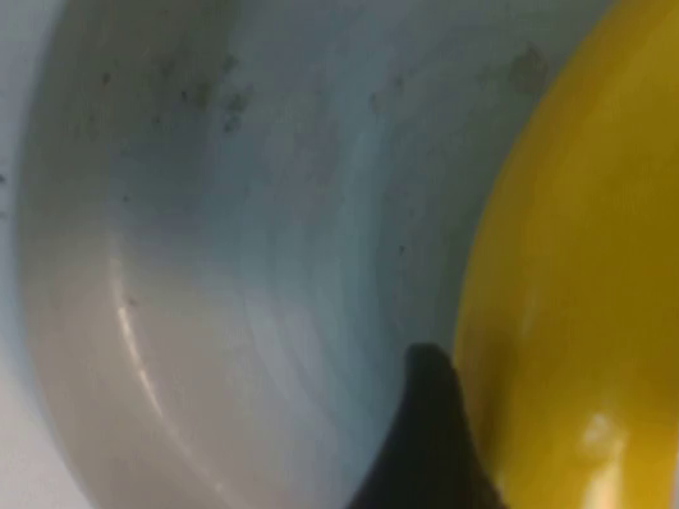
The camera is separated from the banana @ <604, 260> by 11.5 centimeters.
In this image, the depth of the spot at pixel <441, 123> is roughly 15.0 centimeters.
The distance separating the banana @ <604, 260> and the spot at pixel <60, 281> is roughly 10.1 centimeters.
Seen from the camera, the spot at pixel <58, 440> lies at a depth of 16.4 centimeters.
